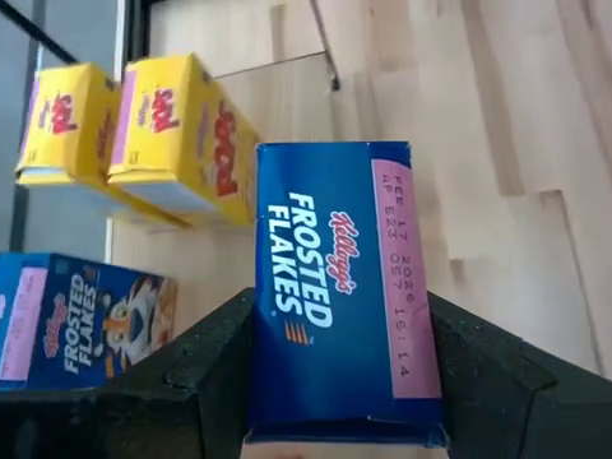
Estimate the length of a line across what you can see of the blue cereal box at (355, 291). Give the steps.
Actual span ≈ 3.6 cm
Endpoints: (257, 289), (425, 294)
Span in pixels = √((425 − 257)² + (294 − 289)²) = 168 px
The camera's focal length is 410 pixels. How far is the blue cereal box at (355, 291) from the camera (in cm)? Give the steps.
Distance from the camera = focal length × actual span ÷ span in pixels = 410 × 3.6 ÷ 168 = 8.8 cm
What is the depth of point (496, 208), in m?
0.316
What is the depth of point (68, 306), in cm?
22.3
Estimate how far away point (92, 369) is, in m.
0.239
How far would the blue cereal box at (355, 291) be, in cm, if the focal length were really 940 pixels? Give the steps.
Distance from the camera = focal length × actual span ÷ span in pixels = 940 × 3.6 ÷ 168 = 20.1 cm
